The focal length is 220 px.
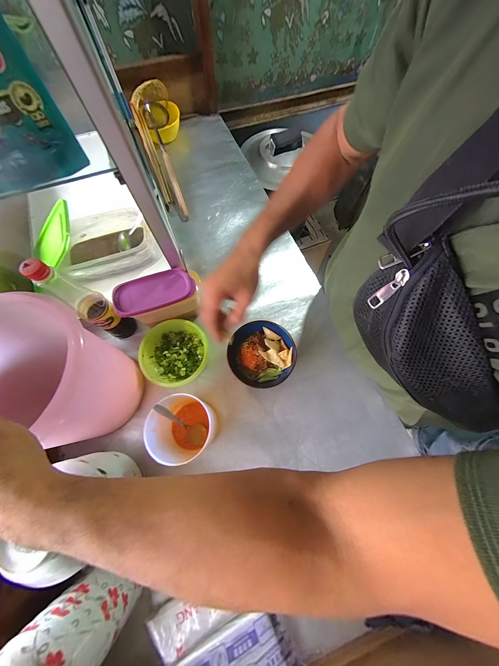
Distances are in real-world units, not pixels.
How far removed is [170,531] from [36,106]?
44.3 centimetres

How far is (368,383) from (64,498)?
0.567 metres

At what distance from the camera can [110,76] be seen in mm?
726

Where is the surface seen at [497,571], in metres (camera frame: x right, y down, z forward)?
(0.119, 0.115, 0.107)

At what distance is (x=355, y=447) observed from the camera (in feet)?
1.637

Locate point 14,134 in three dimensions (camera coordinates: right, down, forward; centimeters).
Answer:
(-26.9, -22.7, 25.4)

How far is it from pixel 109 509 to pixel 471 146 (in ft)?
1.135

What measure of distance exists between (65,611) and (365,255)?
0.624 metres

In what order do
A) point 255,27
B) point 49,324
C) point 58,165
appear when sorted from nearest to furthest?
point 58,165 → point 49,324 → point 255,27

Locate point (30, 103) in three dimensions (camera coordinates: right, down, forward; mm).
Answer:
(-244, -255, 247)

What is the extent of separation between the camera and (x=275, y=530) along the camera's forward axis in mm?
147

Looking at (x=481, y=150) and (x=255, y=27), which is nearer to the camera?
(x=481, y=150)

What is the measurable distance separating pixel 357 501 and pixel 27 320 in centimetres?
54.3

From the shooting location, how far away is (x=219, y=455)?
0.496m

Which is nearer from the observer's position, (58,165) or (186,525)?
(186,525)

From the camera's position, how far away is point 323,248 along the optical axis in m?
1.325

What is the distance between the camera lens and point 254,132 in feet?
3.430

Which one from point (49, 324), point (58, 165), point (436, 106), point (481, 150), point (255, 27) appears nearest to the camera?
point (481, 150)

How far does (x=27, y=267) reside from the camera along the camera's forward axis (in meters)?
0.347

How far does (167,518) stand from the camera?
157mm

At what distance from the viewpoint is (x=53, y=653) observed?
10.44 inches

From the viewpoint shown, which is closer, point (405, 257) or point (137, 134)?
point (405, 257)

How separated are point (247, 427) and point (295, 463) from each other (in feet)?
0.426
